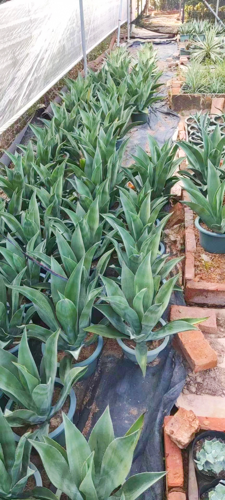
object width the gray plastic pot at (x=60, y=428) - 0.23 metres
the rosette of leaves at (x=138, y=308) est. width - 0.42 metres
length estimate for the red brick at (x=173, y=463) - 0.22 metres
the rosette of leaves at (x=138, y=308) depth estimate - 1.56 metres
range the red brick at (x=173, y=463) to the gray plastic pot at (x=60, y=428) - 0.37 metres
